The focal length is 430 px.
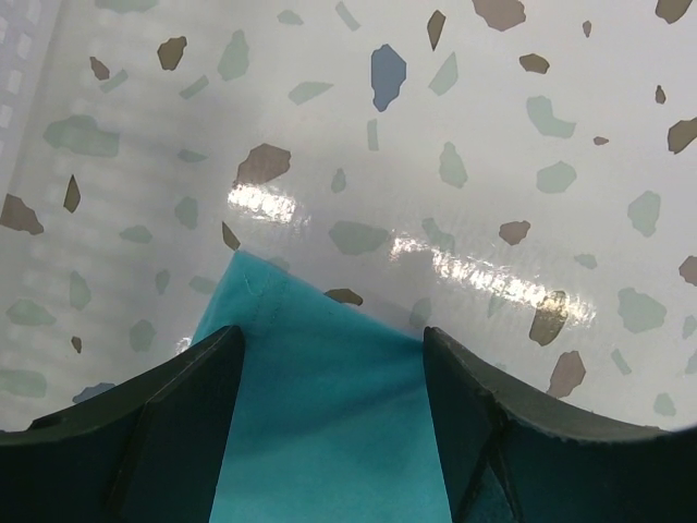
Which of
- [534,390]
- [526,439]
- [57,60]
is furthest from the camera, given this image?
[57,60]

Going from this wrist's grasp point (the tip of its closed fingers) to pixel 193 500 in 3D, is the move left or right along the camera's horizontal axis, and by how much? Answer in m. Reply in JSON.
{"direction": "left", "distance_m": 0.031}

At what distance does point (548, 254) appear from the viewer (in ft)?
0.496

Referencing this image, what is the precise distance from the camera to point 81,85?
14.5 cm

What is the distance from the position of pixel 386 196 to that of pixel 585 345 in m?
0.091

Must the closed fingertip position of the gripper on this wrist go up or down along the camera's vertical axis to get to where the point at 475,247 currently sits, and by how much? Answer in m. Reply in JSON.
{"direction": "up", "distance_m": 0.030}

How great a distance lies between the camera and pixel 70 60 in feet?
0.473

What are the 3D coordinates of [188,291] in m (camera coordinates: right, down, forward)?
(-0.060, 0.009, 0.152)

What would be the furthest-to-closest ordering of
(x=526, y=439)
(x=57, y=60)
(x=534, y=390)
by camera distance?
(x=57, y=60) > (x=534, y=390) > (x=526, y=439)

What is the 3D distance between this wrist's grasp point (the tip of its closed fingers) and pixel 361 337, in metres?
0.010

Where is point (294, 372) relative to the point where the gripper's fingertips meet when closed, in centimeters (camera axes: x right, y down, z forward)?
(-1.4, 1.4, 0.3)

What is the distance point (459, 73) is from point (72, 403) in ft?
0.601

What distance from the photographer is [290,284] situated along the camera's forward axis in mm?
150

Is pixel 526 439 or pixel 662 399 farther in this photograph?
pixel 662 399

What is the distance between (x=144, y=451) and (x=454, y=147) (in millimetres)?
126

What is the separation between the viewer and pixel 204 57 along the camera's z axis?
0.144 metres

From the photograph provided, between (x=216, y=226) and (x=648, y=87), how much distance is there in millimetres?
159

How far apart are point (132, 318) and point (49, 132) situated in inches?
2.79

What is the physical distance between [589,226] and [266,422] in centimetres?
13.6

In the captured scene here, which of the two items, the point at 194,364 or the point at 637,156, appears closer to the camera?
the point at 194,364

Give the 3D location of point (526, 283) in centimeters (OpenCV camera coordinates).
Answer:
(6.1, 0.7, 15.2)

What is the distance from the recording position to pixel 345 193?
5.86 inches

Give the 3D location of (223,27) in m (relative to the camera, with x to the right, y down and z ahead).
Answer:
(-0.045, -0.081, 0.144)

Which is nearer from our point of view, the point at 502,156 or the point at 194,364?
the point at 194,364

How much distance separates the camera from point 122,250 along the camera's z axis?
150 mm

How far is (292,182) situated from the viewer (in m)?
0.148

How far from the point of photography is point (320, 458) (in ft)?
0.510
